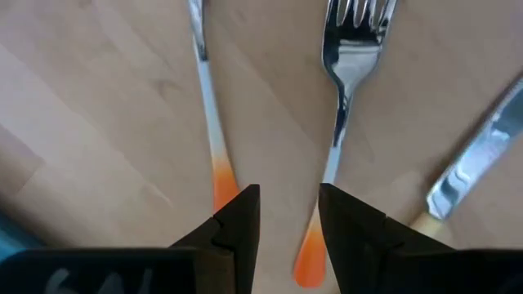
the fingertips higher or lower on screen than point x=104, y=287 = Higher.
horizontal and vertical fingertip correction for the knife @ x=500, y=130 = Right 4.1 inches and up 0.8 inches.
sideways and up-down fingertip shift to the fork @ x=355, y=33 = Right 1.1 inches and up 2.5 inches.
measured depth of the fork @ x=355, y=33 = 4.4 inches.
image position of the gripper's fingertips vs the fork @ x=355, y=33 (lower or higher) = Lower.
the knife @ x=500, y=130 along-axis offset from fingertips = 1.0 inches.
